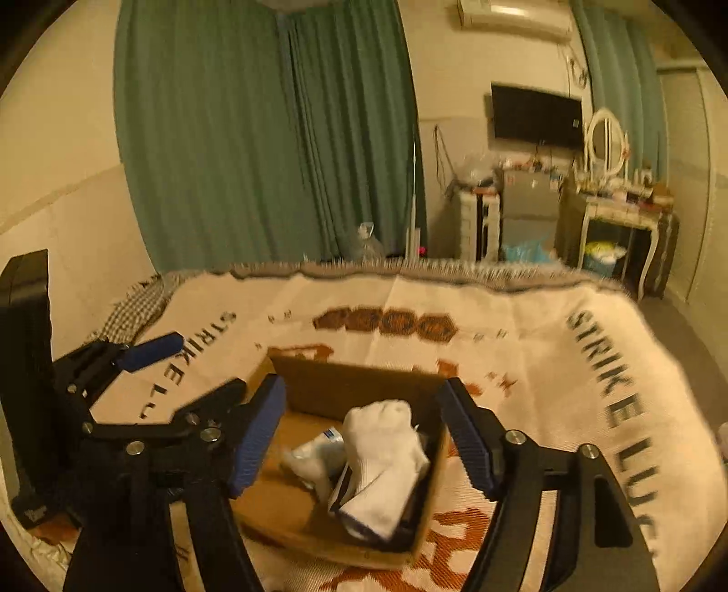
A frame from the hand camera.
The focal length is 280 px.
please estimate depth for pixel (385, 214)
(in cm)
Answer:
216.4 centimeters
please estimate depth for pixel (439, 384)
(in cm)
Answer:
27.3 centimeters
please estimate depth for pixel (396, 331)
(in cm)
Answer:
47.4 centimeters
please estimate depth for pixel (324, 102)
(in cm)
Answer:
178.0 centimeters
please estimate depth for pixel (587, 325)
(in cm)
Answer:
33.1 centimeters
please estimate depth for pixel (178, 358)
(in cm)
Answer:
44.8 centimeters
